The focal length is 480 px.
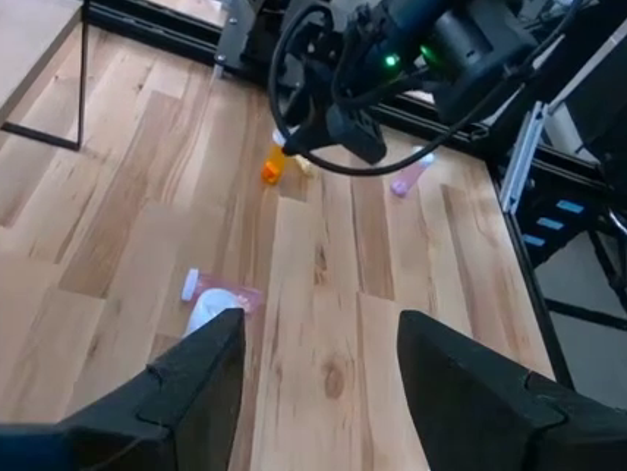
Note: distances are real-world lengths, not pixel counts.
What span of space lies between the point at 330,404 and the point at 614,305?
2122 mm

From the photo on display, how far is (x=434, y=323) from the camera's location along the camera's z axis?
0.319 ft

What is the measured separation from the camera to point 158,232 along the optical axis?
42.6 cm

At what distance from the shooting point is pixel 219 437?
78 millimetres

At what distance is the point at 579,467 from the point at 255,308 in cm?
37.2

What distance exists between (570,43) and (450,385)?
25.33 inches

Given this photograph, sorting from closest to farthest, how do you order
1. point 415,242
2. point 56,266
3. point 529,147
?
point 56,266 < point 415,242 < point 529,147

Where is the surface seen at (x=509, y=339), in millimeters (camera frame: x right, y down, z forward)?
(206, 110, 508)

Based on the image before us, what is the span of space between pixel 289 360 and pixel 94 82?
1.232 feet

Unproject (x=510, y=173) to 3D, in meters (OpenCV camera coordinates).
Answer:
(0.270, -0.084, 0.671)

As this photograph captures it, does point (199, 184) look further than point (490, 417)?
Yes

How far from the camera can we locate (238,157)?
1.739 ft

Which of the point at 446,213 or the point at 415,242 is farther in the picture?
the point at 446,213

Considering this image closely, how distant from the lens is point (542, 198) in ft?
2.503

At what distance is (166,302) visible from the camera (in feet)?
1.263

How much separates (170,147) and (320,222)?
0.178 m

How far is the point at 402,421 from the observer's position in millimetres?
398

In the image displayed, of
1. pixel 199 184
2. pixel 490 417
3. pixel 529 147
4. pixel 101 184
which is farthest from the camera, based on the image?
pixel 529 147

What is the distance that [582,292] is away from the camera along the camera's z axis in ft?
6.718

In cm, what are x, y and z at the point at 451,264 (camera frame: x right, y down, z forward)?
(15.7, 3.4, 54.9)

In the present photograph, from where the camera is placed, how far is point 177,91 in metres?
0.563

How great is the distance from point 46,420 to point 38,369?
37mm

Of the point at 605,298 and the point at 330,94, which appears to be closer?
the point at 330,94
